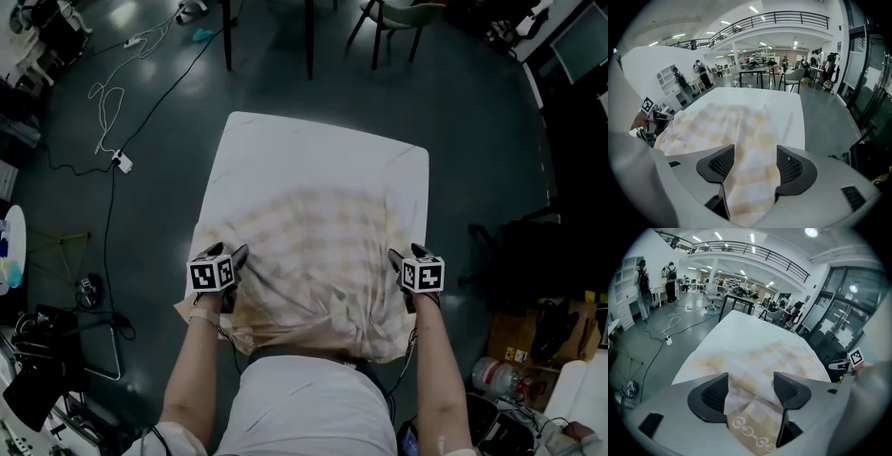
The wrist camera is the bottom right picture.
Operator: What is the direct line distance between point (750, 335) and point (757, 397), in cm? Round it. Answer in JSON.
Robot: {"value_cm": 22}
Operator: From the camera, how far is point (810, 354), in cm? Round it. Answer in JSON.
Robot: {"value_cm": 38}
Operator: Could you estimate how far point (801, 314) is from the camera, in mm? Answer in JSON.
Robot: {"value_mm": 2551}
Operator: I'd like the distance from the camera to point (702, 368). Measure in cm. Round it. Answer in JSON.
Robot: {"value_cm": 12}
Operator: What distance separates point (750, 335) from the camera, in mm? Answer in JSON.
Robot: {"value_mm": 282}
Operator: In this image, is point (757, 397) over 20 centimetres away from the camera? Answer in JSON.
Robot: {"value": false}
